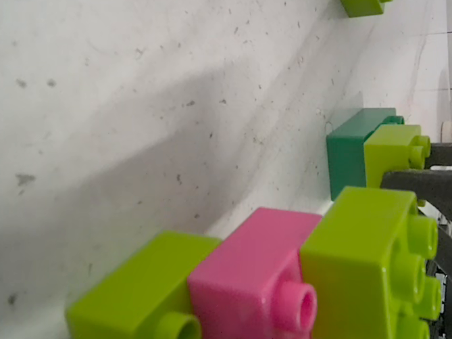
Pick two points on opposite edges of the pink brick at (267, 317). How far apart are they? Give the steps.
True size: about 2.5 cm
Endpoints: (194, 313), (315, 320)
Apparent size = sqrt((315 - 194)^2 + (320 - 313)^2) = 121 px
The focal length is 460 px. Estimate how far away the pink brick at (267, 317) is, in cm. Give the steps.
Distance from the camera = focal length * true size / apparent size = 460 * 2.5 / 121 = 9.5 cm
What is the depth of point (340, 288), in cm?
9.9
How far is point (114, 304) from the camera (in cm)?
9.2
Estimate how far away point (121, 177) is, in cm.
10.5
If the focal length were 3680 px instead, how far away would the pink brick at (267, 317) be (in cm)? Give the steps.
Distance from the camera = focal length * true size / apparent size = 3680 * 2.5 / 121 = 76.0 cm
